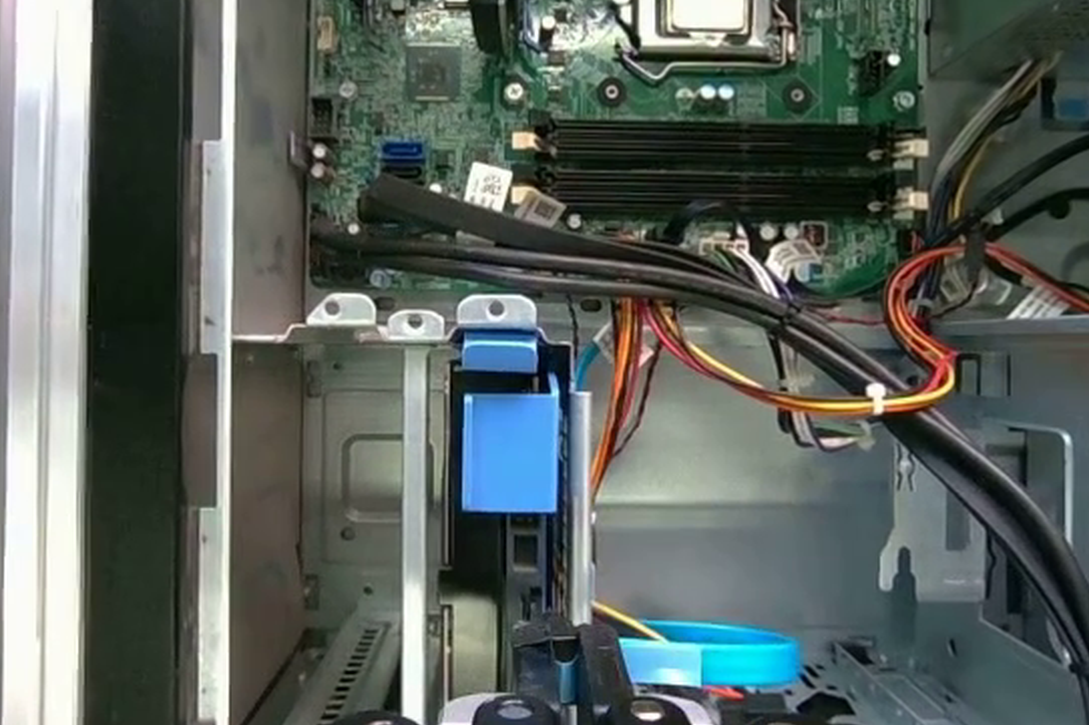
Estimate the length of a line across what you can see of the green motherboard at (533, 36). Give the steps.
Real size ~ 24.6 cm
Edge pixels: (314, 36), (919, 36)
Apparent size = 919 - 314 = 605 px
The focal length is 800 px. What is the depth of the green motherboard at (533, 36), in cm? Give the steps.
Distance = focal length * real size / apparent size = 800 * 24.6 / 605 = 32.5 cm
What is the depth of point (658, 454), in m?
0.335
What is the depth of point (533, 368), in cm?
17.5
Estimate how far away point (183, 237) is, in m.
0.160
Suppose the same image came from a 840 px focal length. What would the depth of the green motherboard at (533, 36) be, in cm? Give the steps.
Distance = focal length * real size / apparent size = 840 * 24.6 / 605 = 34.2 cm
